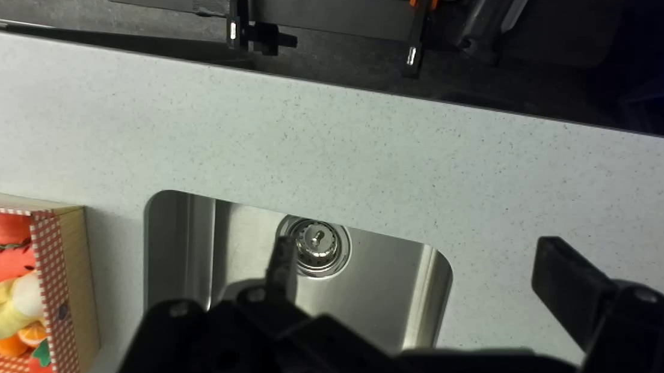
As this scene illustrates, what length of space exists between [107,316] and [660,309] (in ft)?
2.137

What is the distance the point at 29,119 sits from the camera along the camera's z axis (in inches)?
21.62

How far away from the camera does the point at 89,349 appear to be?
0.588 m

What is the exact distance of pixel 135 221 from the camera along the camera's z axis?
0.555m

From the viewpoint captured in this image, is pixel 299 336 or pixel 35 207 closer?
pixel 299 336

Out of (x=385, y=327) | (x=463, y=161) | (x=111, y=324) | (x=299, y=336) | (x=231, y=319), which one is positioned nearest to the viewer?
(x=299, y=336)

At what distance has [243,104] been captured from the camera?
485 millimetres

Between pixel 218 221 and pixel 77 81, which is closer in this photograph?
pixel 77 81

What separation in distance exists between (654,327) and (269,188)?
1.420 ft

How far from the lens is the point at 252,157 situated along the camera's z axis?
49.9 centimetres

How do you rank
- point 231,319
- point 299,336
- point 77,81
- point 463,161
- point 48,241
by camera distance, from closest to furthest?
point 299,336, point 231,319, point 463,161, point 48,241, point 77,81

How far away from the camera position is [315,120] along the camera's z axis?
1.550 feet

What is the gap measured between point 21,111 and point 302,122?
36.2cm

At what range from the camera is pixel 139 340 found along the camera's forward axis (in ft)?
0.318

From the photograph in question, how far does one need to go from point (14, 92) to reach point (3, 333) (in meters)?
0.292

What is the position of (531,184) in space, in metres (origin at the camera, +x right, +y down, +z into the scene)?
(0.199, -0.002, 0.443)

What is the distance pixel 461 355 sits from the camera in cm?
9.6

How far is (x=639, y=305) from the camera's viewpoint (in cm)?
11.1

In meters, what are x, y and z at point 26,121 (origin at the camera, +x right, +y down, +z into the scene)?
(-0.381, -0.081, 0.550)

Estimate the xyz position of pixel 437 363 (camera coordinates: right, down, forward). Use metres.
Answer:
(0.022, 0.038, 0.093)

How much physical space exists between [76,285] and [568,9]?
2.119ft

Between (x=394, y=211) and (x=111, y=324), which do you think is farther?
(x=111, y=324)

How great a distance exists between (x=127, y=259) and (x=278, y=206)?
0.751 ft
